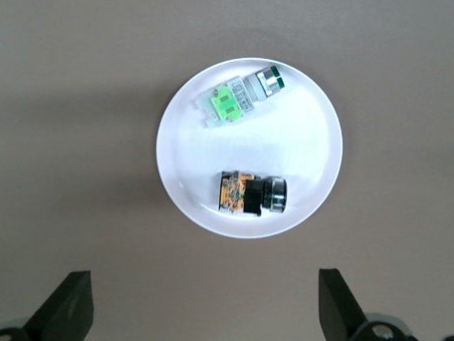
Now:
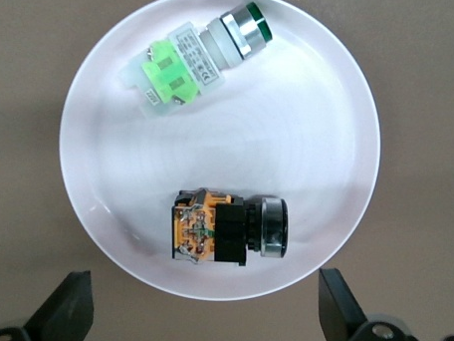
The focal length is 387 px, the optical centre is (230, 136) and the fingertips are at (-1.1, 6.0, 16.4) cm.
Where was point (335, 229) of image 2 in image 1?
[313, 199]
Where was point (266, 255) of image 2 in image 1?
[273, 211]
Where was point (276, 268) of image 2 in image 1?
[278, 219]
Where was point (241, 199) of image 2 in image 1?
[260, 178]
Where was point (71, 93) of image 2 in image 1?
[166, 112]
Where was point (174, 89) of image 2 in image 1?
[228, 113]
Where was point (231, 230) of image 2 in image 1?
[254, 195]
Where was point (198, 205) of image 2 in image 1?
[236, 179]
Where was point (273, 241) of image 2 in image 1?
[277, 203]
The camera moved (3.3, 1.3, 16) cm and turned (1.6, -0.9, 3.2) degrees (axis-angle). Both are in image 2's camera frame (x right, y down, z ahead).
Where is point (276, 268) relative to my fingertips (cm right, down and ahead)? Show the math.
Match in image 1: (278, 219)
Lens distortion: small
With the camera's turn undone = (278, 219) rotated by (-1.6, 0.9, -3.2) degrees = (289, 228)
Parallax in y = 228 - 268 = -40 px
Pixels from centre = 228 - 136 = 92 px
Depth = (focal length * move down - pixels from centre * move ahead) / parallax = (387 * 1.3 - 92 * 16) / (-40) = (503.1 - 1472) / (-40) = -968.9 / (-40) = 24.2 cm
Right of the camera = (x - centre x) * depth / focal length = (276 - 230) * 24.2 / 387 = 2.9 cm
Down from the camera = (y - centre y) * depth / focal length = (268 - 136) * 24.2 / 387 = 8.3 cm
From the fingertips = (right, down, depth) - fingertips = (2.9, 8.3, 24.2) - (-1.1, 6.0, 16.4) = (4.0, 2.3, 7.8) cm
Would the fingertips close on that exact spot? no
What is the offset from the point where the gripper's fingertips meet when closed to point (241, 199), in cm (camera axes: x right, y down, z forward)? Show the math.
Match in image 1: (260, 178)
Lens distortion: small
With the camera's turn undone = (260, 178) rotated by (-1.6, 0.9, -3.2) degrees = (269, 187)
Parallax in x = 269 - 241 = 28 px
Pixels from centre = 269 - 230 = 39 px
Depth = (focal length * move right - pixels from centre * move ahead) / parallax = (387 * 3.3 - 39 * 16) / 28 = (1277.1 - 624) / 28 = 653.1 / 28 = 23.3 cm
Right of the camera = (x - centre x) * depth / focal length = (241 - 230) * 23.3 / 387 = 0.7 cm
Down from the camera = (y - centre y) * depth / focal length = (199 - 136) * 23.3 / 387 = 3.8 cm
From the fingertips = (right, down, depth) - fingertips = (0.7, 3.8, 23.3) - (-1.1, 6.0, 16.4) = (1.8, -2.2, 6.9) cm
Would the fingertips close on that exact spot? no
